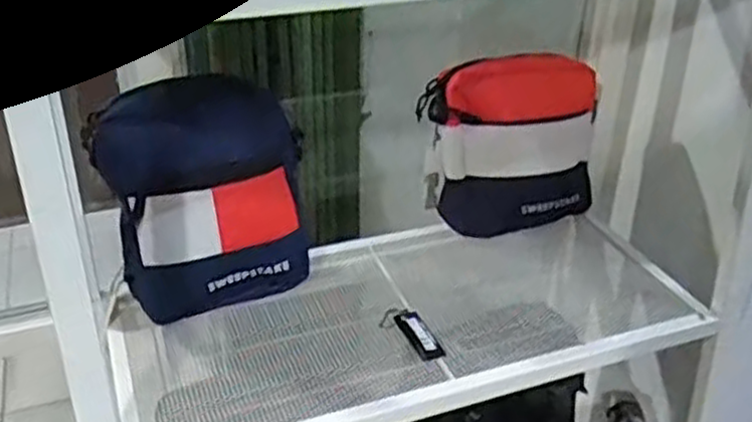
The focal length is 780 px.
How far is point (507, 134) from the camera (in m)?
0.775
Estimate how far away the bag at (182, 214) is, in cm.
72.0
